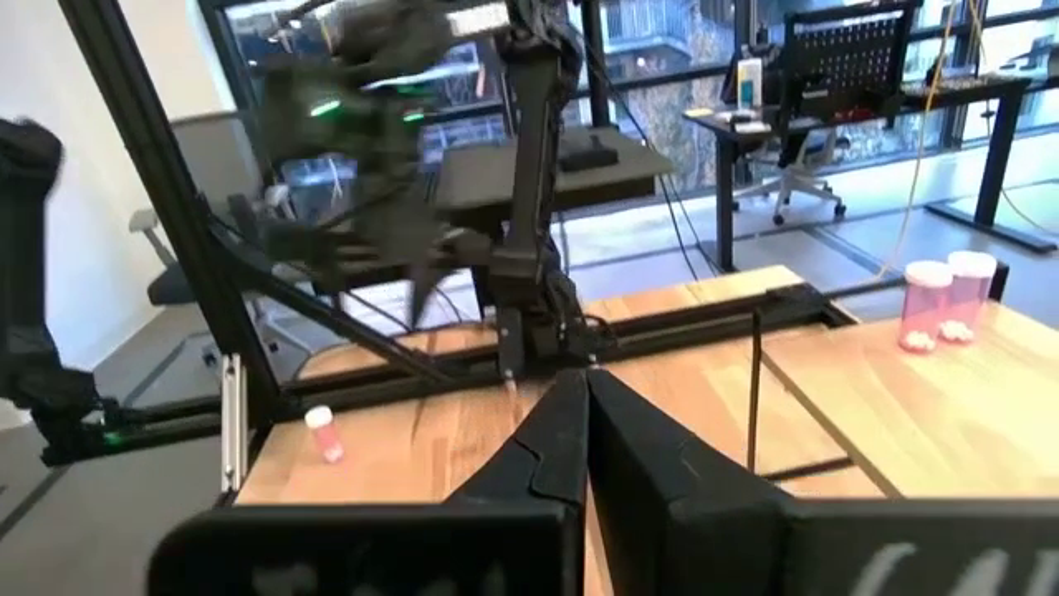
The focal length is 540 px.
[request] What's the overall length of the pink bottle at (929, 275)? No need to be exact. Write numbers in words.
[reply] seven centimetres
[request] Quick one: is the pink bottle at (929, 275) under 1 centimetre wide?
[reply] no
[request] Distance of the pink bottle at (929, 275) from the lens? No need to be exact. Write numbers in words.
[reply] thirty-six centimetres
